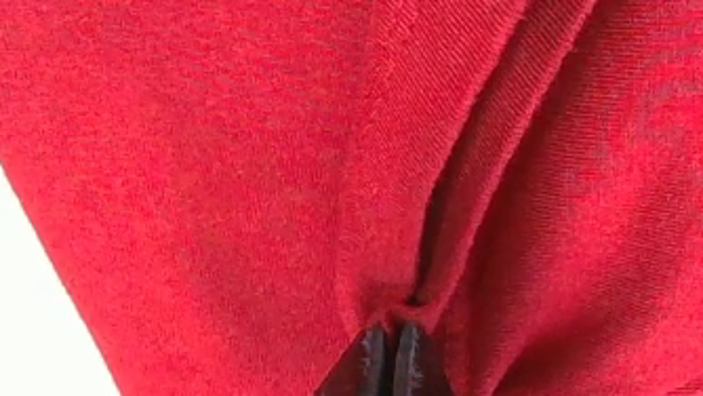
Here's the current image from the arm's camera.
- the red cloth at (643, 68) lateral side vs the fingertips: right
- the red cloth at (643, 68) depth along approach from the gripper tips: 19 mm
